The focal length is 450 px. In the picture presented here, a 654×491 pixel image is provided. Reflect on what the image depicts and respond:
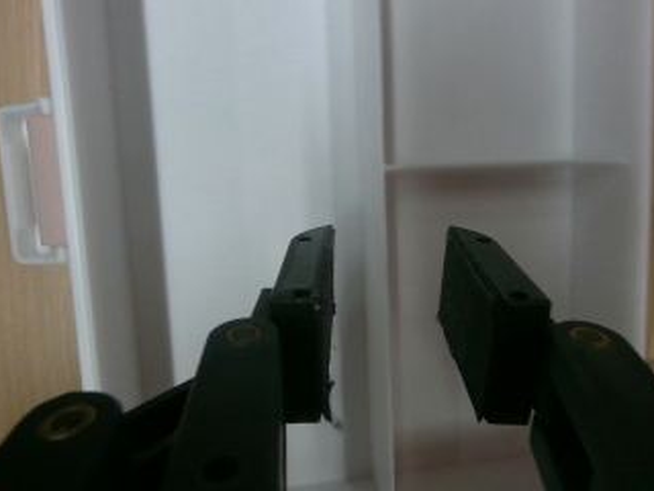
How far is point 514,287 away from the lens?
3.03 inches

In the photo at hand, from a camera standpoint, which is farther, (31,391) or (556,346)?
(31,391)

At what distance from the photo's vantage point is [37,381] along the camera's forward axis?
24.1 cm

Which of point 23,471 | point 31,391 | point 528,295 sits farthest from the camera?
point 31,391

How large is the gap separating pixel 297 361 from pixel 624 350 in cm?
5.2

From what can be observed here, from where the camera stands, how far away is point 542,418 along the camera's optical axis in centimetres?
6.9

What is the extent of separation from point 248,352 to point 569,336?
50 mm

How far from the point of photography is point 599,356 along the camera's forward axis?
0.210ft

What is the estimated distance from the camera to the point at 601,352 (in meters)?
0.065

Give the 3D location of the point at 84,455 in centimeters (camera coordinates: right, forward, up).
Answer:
(-2.8, 5.1, -2.4)

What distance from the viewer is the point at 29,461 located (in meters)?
0.051

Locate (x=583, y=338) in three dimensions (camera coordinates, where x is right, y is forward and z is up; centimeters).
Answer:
(4.1, 6.8, -1.5)

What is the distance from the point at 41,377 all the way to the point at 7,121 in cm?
16.5

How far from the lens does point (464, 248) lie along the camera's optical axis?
0.305 ft

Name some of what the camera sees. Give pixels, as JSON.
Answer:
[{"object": "white divider wall", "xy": [362, 254]}]

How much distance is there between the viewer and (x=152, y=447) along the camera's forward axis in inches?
2.53

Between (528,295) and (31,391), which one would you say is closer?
(528,295)

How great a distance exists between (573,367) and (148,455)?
6.1cm
